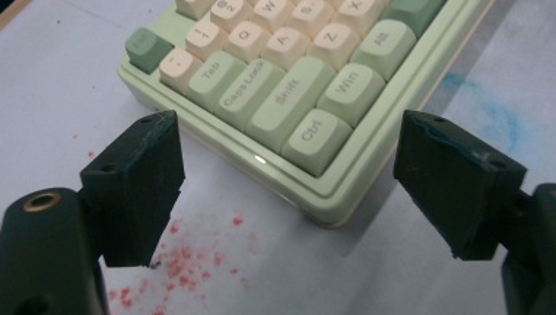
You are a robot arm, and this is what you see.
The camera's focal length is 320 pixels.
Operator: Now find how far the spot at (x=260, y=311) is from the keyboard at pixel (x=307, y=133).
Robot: The distance is about 7.0 centimeters.
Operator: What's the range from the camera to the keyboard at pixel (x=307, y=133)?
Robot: It's roughly 11.4 centimeters from the lens.
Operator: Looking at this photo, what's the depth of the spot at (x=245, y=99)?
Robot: Estimated at 12.8 centimeters.
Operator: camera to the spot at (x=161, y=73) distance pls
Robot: It's about 14.7 centimeters away.
